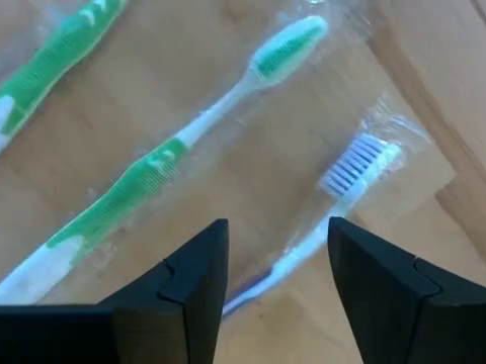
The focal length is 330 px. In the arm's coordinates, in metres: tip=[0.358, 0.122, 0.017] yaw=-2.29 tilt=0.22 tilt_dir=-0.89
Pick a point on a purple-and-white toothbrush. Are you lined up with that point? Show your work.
Purple-and-white toothbrush: pixel (337, 197)
Going straight down, the gripper lands at: (276, 214)
Gap right in the picture ≈ 0.025 m
Gap up in the picture ≈ 0.007 m
Picture right, in the arm's axes = (cos(yaw), sin(yaw)) = (cos(-2.29), sin(-2.29)) = (-0.659, -0.752)
Picture up, in the arm's axes = (-sin(yaw), cos(yaw)) = (0.752, -0.659)
Move = gap right × picture right + gap up × picture up = 0.025 × (-0.659, -0.752) + 0.007 × (0.752, -0.659) = (-0.011, -0.023) m
Target = tip + move = (0.358, 0.122) + (-0.011, -0.023) = (0.347, 0.099) m
Distance to move = √((-0.011)² + (-0.023)²) = 0.025 m
Lined up (within 0.02 m)? 0.025 ≥ 0.02, so no
